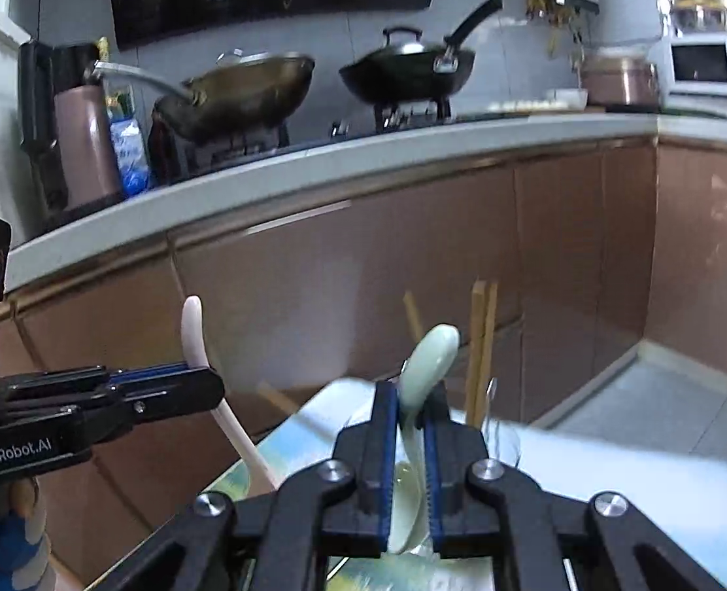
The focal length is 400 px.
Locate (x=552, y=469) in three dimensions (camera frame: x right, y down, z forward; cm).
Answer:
(20.4, 19.6, 37.9)

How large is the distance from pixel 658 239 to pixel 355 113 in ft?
3.121

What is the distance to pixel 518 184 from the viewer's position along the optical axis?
0.657 m

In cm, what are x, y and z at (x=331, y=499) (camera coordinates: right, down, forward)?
(-0.8, 4.2, 7.5)

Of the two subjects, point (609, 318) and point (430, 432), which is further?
point (609, 318)

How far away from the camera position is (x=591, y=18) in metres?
1.195

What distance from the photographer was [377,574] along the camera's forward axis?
1.033 ft

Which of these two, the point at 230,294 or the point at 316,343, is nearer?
the point at 230,294

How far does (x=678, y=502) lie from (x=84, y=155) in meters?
0.822

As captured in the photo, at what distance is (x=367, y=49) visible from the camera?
0.993 metres

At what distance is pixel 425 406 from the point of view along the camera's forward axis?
0.107 m

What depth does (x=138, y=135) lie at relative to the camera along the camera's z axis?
2.042 feet

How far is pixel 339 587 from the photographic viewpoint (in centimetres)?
30.8

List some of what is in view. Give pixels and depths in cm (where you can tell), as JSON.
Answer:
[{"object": "pale green ceramic spoon", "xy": [433, 360], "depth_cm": 10.6}, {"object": "clear glass", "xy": [505, 444]}]

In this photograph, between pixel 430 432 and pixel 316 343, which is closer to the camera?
pixel 430 432

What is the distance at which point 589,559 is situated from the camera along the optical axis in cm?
5.6

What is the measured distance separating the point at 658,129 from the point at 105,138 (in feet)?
4.020

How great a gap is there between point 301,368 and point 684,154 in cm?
105.6
